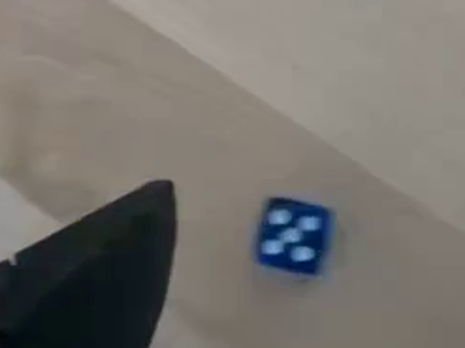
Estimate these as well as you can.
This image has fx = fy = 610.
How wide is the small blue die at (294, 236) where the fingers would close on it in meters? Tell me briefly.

0.015 m or so.

